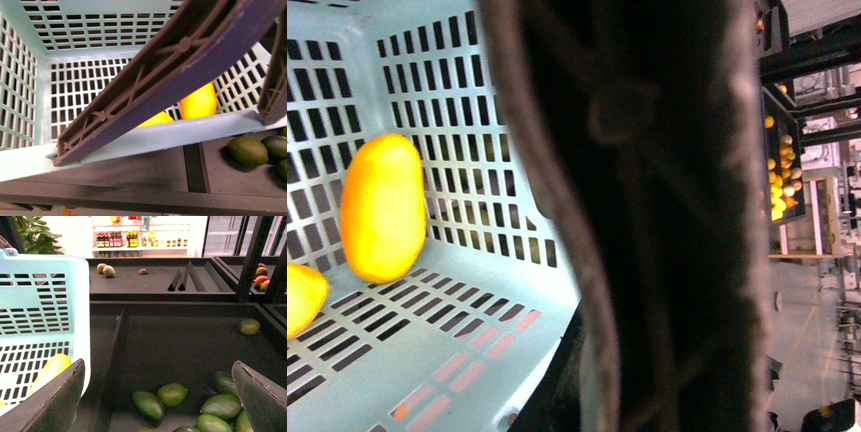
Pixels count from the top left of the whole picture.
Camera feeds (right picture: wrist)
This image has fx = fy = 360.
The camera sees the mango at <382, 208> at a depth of 26.9 cm.
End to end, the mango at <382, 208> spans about 11.6 cm.
